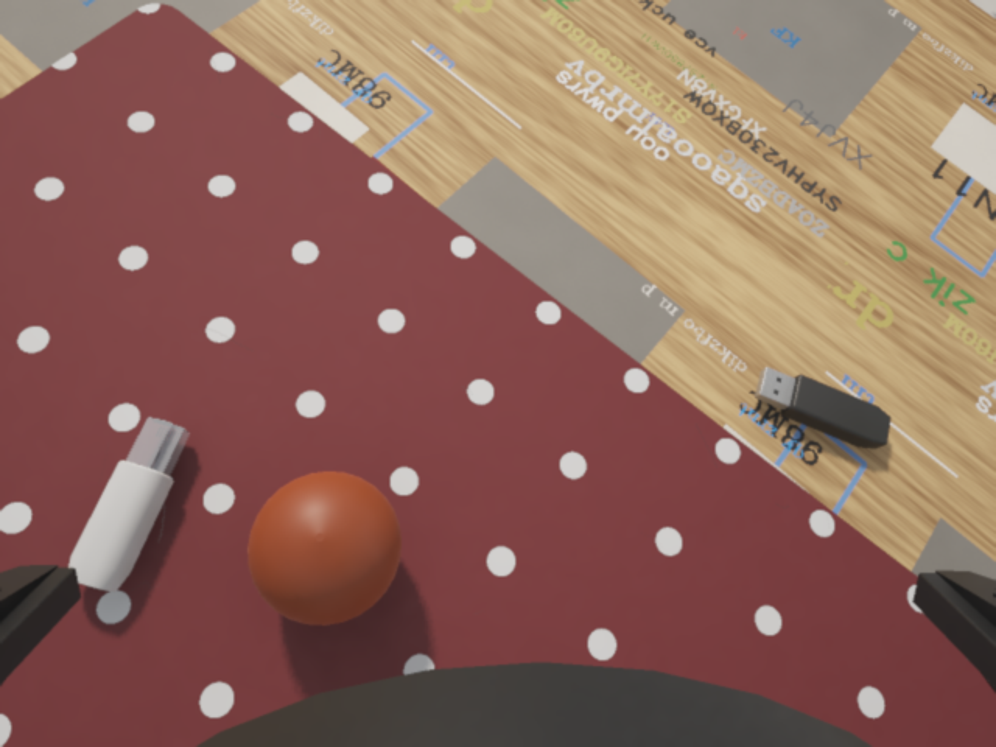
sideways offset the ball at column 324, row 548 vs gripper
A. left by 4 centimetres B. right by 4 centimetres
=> A
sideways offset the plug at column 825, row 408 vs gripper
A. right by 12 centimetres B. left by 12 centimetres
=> A
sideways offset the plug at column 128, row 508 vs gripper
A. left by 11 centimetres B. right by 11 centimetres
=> A
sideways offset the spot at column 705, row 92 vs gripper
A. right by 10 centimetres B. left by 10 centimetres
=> A
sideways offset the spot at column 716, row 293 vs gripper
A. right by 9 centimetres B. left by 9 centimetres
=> A
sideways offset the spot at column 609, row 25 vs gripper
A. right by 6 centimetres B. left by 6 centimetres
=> A
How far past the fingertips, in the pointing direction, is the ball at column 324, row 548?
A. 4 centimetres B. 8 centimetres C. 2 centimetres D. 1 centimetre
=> B
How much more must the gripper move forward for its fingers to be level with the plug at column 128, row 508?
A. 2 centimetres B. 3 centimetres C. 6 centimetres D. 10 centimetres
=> D
